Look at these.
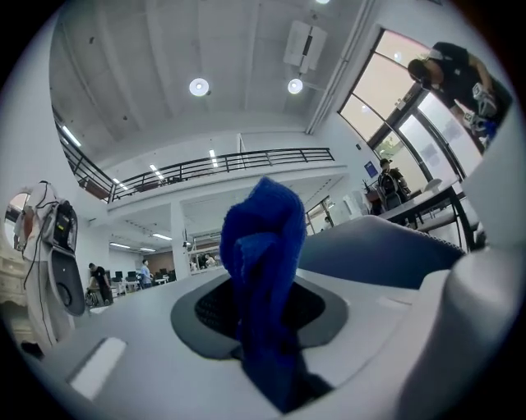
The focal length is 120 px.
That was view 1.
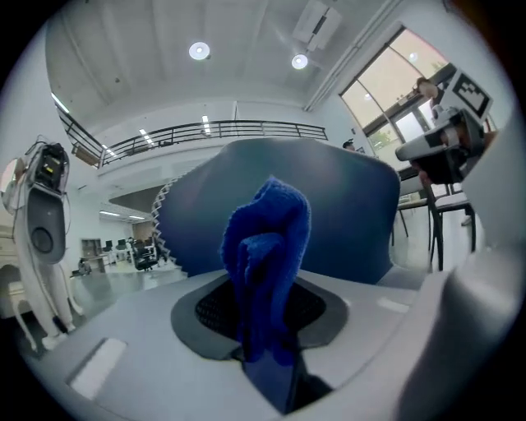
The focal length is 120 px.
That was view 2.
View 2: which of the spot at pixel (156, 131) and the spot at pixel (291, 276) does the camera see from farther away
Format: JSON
{"estimate": "spot at pixel (156, 131)"}

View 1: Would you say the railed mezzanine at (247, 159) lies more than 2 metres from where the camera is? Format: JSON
{"estimate": true}

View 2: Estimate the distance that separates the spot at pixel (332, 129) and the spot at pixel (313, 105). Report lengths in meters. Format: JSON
{"estimate_m": 1.37}

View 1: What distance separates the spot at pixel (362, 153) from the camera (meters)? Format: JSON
{"estimate_m": 3.08}

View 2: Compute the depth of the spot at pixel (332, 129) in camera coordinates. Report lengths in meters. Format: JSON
{"estimate_m": 3.79}

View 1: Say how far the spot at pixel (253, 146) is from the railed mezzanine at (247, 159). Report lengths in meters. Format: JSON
{"estimate_m": 0.66}

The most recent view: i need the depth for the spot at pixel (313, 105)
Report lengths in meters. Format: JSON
{"estimate_m": 3.96}

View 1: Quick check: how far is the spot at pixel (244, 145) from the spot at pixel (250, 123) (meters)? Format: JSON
{"estimate_m": 1.09}

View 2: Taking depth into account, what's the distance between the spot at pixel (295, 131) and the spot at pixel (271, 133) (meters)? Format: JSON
{"estimate_m": 0.91}

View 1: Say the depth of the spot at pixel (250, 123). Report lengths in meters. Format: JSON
{"estimate_m": 4.16}

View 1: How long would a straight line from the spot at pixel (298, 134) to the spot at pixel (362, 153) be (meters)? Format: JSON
{"estimate_m": 2.64}

